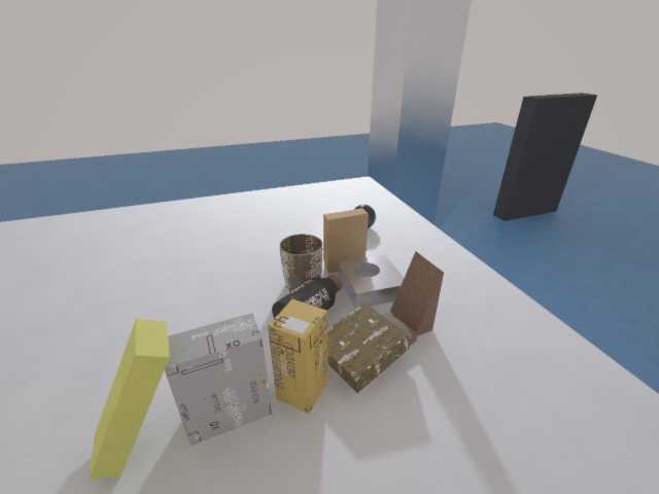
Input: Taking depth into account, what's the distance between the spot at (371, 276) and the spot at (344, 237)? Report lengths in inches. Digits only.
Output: 3.2
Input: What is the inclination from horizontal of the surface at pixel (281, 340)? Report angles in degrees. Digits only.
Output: 90
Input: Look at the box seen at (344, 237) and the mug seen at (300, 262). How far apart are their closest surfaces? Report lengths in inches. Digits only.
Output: 0.7
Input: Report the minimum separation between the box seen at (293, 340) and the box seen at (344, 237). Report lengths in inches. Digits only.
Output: 8.7
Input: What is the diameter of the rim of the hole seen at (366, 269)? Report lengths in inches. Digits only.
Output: 1.8
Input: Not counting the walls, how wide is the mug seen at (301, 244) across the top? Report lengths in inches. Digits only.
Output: 2.7
